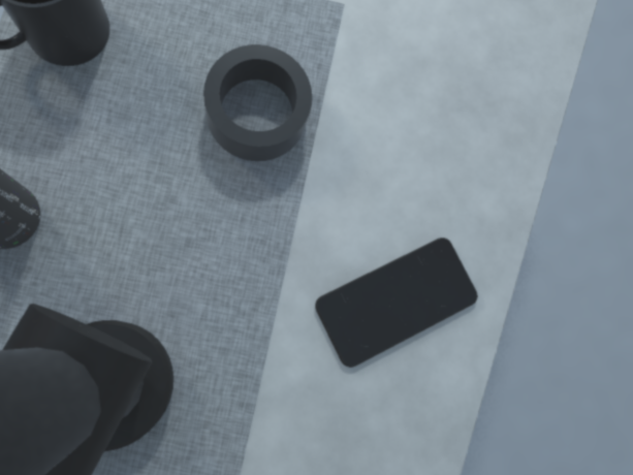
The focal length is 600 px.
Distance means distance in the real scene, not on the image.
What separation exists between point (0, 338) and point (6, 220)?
125 millimetres

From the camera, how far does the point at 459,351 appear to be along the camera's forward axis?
617 mm

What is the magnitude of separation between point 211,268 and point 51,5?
0.276 meters

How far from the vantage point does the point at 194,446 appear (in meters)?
0.566

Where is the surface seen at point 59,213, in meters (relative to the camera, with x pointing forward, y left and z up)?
(0.588, 0.254, 0.024)

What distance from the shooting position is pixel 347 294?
604mm

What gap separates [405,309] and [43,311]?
0.352 m

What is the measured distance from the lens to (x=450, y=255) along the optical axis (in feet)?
2.053

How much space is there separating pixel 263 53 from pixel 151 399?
349 mm

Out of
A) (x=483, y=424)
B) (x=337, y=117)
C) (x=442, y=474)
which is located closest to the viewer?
(x=442, y=474)

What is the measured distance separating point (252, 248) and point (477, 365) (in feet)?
0.859

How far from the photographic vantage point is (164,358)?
21.46 inches

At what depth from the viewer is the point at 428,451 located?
23.41 inches

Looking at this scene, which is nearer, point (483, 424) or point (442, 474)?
point (442, 474)

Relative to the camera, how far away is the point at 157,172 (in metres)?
0.608

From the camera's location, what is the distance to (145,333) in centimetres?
54.7

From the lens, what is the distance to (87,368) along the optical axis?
35.7 cm

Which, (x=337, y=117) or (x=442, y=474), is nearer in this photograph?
(x=442, y=474)

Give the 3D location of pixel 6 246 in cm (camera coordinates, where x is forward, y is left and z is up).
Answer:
(56.0, 29.2, -0.8)

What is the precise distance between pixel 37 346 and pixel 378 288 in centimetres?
34.3

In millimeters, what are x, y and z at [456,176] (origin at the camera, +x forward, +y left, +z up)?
(652, -154, 67)

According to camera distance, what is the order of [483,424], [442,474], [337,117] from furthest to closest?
[483,424]
[337,117]
[442,474]
